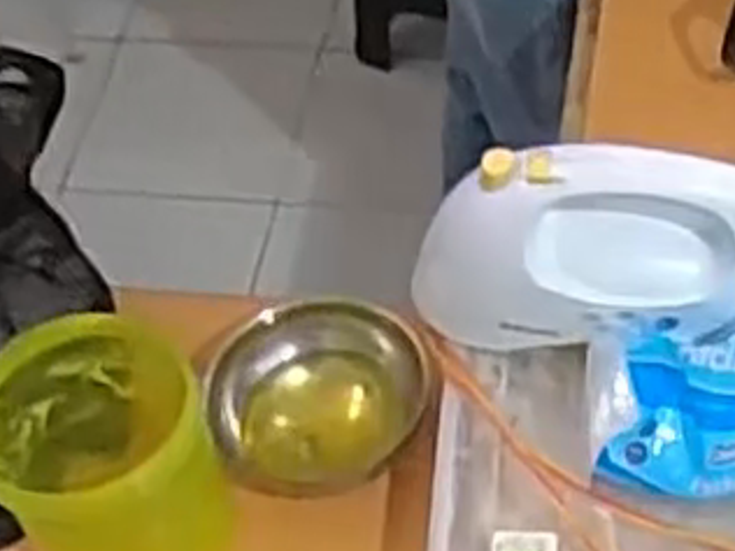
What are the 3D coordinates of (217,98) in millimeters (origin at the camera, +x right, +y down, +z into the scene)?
(-191, -230, 2091)

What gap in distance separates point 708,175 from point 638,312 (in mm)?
89

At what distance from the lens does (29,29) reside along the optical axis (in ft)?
7.71

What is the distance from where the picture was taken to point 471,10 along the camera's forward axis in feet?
4.48

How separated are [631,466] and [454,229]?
174mm

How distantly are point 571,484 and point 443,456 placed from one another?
78mm

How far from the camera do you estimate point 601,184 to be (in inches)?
32.82

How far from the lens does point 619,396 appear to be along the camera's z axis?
0.82 m

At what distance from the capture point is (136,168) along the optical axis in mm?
2119

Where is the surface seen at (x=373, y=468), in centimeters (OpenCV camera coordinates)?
(0.4, 11.6, 92.3)

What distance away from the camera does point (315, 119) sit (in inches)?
89.40

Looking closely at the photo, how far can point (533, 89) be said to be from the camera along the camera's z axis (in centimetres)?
132.8

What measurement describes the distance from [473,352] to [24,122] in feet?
1.04

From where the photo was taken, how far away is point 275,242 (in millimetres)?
2015

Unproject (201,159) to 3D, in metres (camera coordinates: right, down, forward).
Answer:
(-0.213, -0.150, 2.088)

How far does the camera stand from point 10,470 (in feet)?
2.90

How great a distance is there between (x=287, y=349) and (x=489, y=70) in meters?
0.52
